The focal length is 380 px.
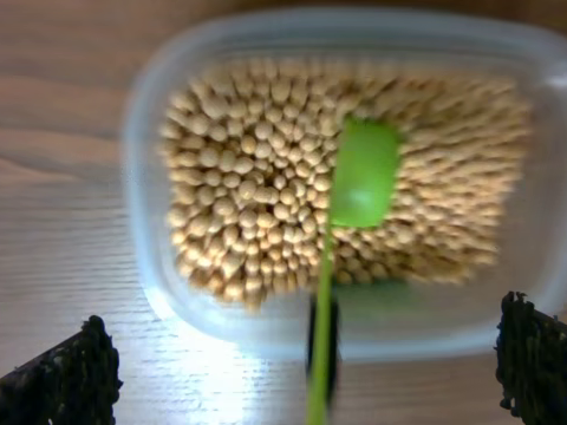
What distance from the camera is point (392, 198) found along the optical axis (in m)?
0.159

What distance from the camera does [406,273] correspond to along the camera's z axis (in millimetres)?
167

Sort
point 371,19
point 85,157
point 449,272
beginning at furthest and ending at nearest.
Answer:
point 85,157, point 449,272, point 371,19

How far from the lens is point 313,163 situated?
0.145 meters

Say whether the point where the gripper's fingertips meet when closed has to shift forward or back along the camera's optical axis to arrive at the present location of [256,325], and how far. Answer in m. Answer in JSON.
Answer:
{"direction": "forward", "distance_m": 0.051}

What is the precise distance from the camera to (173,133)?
0.418 ft

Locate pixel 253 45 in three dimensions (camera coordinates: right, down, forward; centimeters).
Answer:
(-0.9, -5.3, 12.2)

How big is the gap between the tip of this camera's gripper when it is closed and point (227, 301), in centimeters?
5.5

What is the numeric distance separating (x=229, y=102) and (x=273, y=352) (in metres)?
0.094

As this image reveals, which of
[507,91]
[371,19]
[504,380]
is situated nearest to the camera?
[504,380]

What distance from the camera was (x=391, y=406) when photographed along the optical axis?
0.240 m

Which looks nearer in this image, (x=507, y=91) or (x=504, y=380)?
(x=504, y=380)

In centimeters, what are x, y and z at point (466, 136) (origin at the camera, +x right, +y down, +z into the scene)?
(7.1, -3.0, 14.6)

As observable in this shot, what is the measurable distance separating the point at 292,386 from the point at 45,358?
18.0cm

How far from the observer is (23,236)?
20.4cm

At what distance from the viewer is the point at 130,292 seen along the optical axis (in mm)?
214

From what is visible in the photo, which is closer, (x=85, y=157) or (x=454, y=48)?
(x=454, y=48)

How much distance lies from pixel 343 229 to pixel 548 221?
0.077 metres

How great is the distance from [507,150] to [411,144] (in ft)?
0.122

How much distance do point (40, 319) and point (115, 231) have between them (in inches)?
2.73

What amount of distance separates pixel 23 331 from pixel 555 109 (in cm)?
27.7

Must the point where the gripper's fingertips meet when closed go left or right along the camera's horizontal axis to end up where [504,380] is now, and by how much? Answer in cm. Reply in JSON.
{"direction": "right", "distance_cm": 4.8}

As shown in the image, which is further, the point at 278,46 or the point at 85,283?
the point at 85,283

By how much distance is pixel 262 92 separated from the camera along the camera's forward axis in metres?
0.134

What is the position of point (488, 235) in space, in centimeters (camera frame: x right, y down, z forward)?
(8.7, 1.0, 16.0)

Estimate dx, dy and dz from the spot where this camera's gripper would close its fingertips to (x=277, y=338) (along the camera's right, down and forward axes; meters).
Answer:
(-0.005, 0.013, 0.051)

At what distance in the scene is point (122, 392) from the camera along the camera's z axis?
231mm
